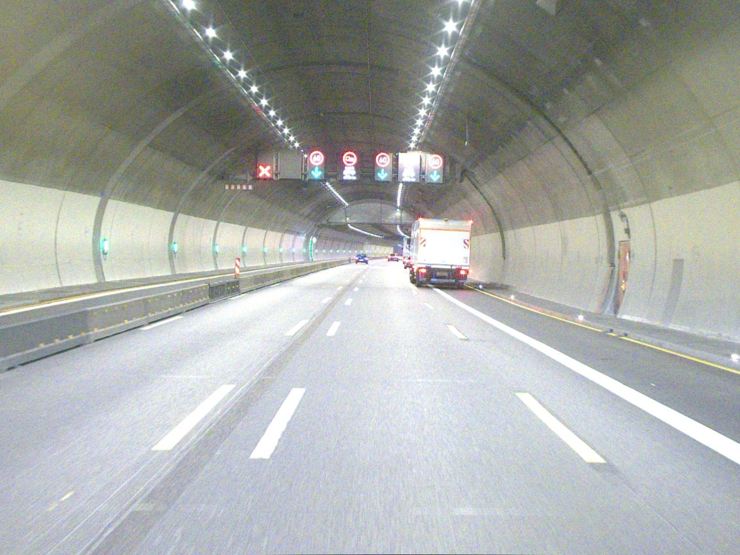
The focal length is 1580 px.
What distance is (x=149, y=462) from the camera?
447 inches

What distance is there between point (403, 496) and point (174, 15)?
30713 millimetres

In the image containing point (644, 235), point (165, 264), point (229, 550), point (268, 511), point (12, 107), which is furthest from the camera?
point (165, 264)

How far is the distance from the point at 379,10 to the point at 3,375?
26238 mm

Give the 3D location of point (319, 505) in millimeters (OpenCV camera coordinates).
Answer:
(-302, 1372, 9600)

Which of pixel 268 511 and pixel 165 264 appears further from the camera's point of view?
pixel 165 264

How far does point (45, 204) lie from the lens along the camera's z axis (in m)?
45.1

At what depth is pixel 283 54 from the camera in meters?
52.4

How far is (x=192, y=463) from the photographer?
452 inches

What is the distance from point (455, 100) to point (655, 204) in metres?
20.6

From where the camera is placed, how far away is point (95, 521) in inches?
351

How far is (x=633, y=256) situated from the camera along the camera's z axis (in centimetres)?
4500

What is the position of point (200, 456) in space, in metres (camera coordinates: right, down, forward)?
(-1.26, 1.32, 11.80)

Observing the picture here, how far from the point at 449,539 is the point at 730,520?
1880 mm

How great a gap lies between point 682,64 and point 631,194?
578 inches

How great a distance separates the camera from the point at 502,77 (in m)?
47.7

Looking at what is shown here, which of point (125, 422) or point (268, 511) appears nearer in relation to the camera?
point (268, 511)

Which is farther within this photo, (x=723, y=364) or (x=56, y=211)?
(x=56, y=211)

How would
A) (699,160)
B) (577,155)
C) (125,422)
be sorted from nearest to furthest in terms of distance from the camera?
(125,422)
(699,160)
(577,155)

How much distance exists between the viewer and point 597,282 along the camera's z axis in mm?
51558

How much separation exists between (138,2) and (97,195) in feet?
56.0

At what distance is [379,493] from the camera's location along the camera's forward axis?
32.8 ft

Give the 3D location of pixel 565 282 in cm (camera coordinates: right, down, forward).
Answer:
(755, 20, 6098)
